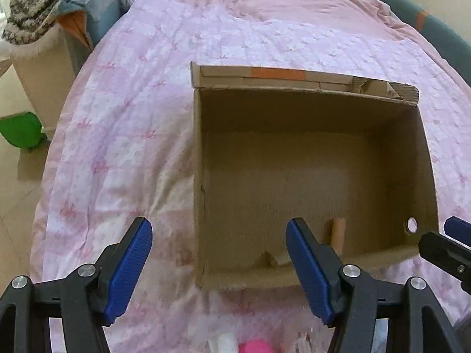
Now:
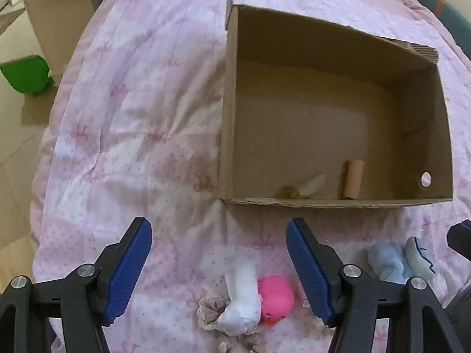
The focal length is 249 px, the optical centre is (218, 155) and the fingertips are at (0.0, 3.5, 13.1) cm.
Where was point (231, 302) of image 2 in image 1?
out of view
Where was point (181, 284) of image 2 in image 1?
[170, 348]
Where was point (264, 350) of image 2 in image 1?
out of view
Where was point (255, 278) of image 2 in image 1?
[236, 345]
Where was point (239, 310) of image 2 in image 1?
out of view
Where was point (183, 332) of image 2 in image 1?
out of view
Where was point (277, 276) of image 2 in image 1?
[259, 340]
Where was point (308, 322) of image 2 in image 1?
out of view
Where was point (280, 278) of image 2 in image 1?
[261, 343]
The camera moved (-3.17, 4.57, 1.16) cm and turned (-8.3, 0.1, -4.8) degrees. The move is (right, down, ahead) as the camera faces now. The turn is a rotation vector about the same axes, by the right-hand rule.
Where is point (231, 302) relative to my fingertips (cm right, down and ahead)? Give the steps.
Same point in image 1: out of view, so can't triangulate
Estimated depth ≈ 18.8 cm
Right of the camera ≈ 1.1 cm
Down from the camera ≈ 12.8 cm
From the fingertips = (right, down, depth) - fingertips = (1.1, 12.8, 18.8) - (0.0, 3.5, 13.1) = (1.1, 9.3, 5.7) cm
Between the fingers? no
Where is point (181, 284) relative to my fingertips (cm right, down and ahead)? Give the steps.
Same point in image 1: (170, 348)
Lens distortion: too large to triangulate
Estimated depth ≈ 21.8 cm
Right of the camera ≈ -3.6 cm
Down from the camera ≈ 12.6 cm
From the fingertips = (right, down, depth) - fingertips = (-3.6, 12.6, 21.8) - (0.0, 3.5, 13.1) = (-3.6, 9.1, 8.7) cm
Between the fingers? no
